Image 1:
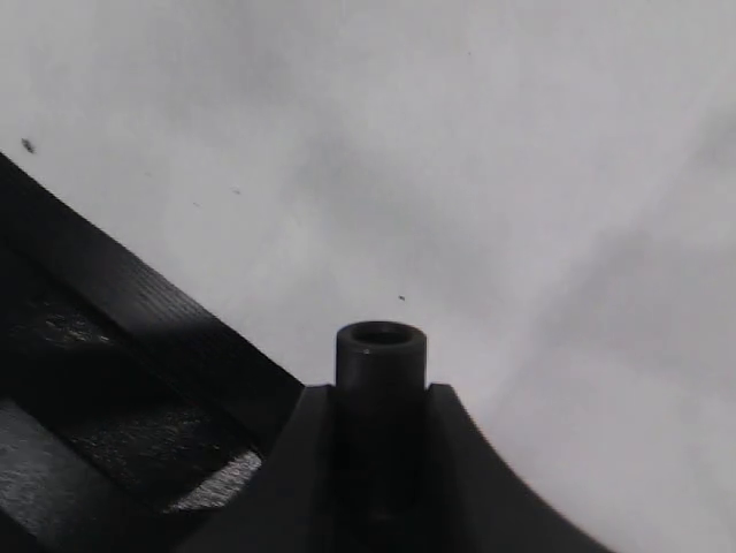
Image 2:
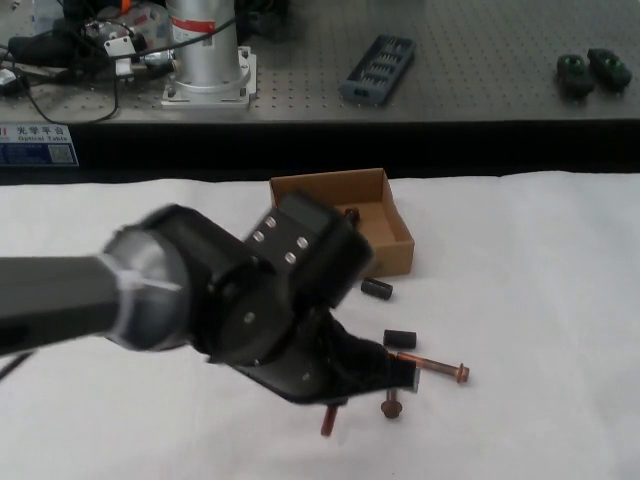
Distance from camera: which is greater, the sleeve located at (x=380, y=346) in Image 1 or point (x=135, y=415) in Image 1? point (x=135, y=415) in Image 1
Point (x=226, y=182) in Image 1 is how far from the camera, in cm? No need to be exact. about 30 centimeters
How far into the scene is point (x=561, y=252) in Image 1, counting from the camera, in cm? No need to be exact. about 28 centimeters
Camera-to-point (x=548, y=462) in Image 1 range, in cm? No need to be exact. about 28 centimeters
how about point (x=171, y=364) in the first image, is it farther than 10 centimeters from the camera yes
